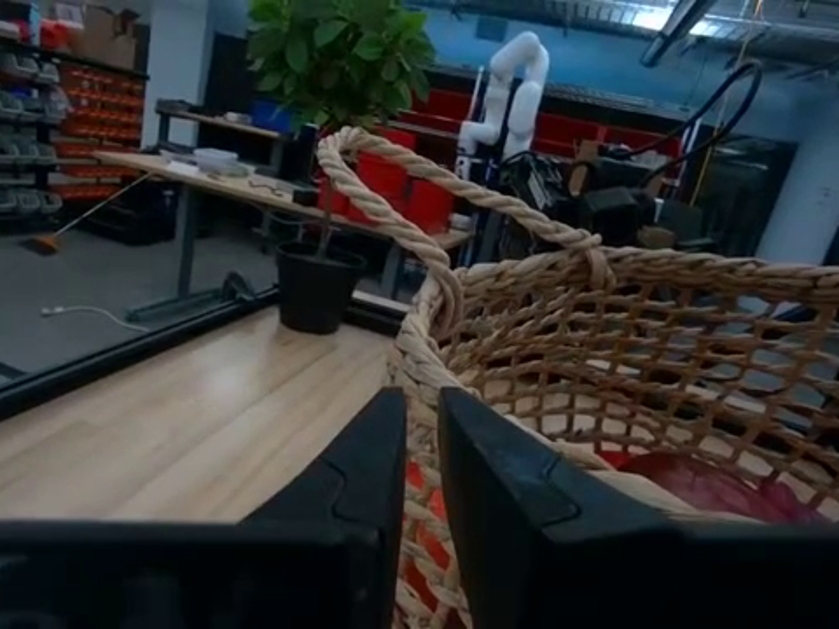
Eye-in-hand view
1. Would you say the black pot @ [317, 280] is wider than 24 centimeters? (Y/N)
N
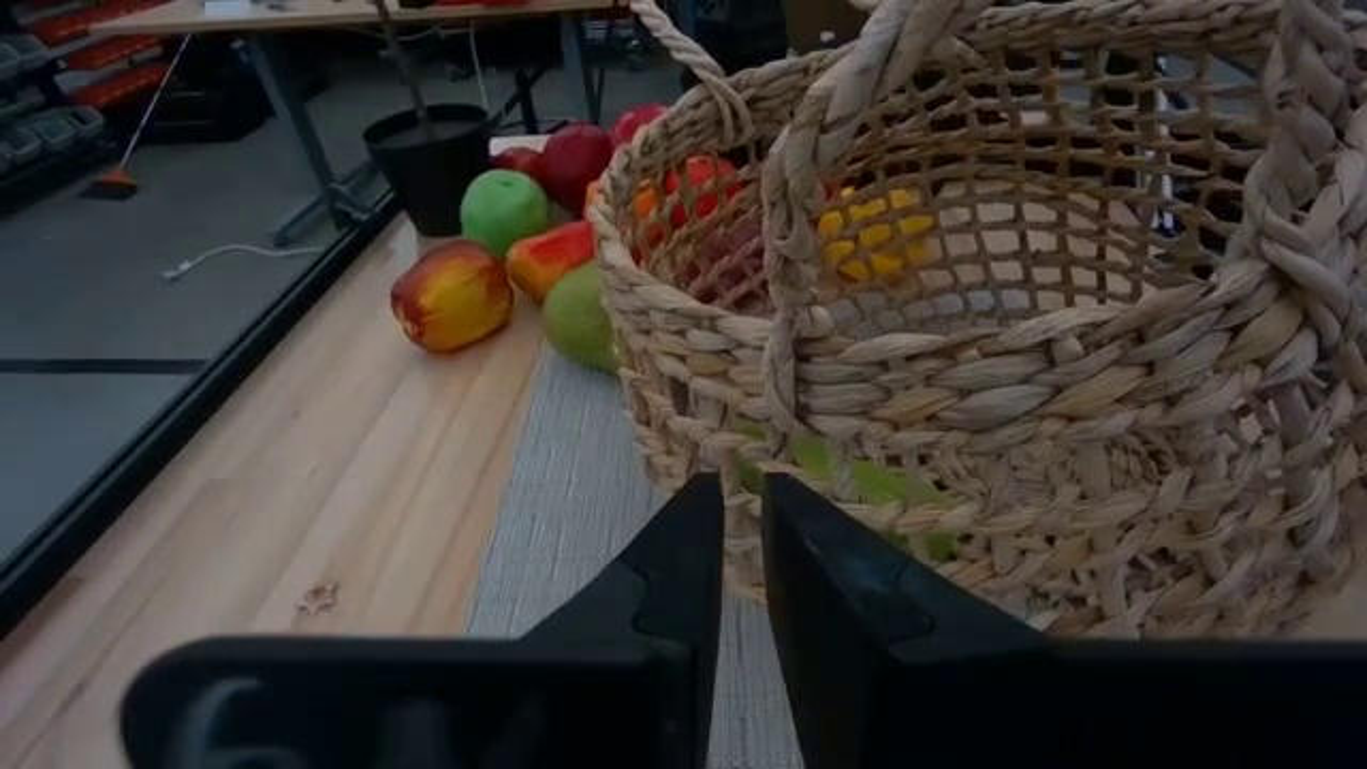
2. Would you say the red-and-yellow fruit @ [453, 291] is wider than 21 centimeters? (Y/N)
N
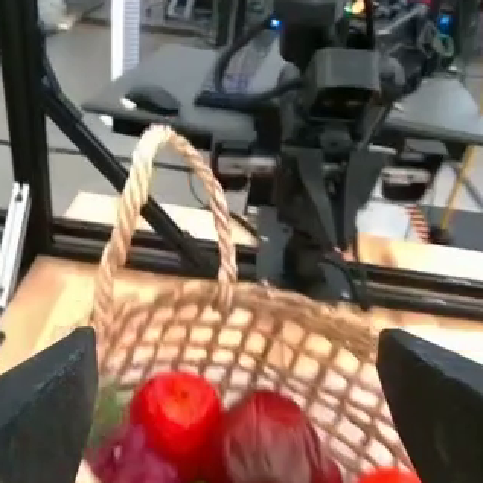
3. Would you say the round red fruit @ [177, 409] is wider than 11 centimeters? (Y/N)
N
